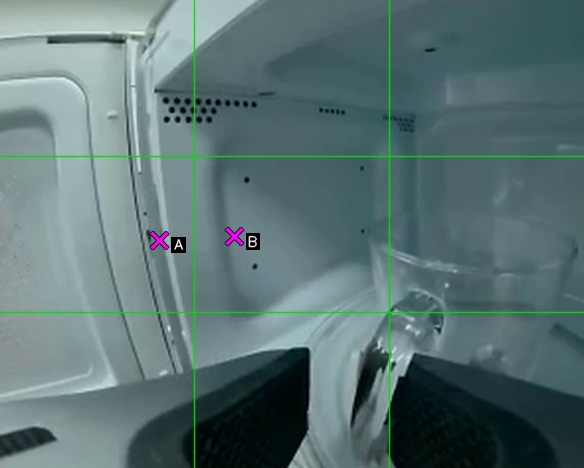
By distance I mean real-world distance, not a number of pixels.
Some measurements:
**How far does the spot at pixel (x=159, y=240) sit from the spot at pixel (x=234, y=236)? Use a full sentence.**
The distance from the spot at pixel (x=234, y=236) to the spot at pixel (x=159, y=240) is 5.0 cm.

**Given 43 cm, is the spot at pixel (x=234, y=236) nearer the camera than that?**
yep

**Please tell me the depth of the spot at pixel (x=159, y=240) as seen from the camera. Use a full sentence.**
Measured from the camera, the spot at pixel (x=159, y=240) is 17.6 cm away.

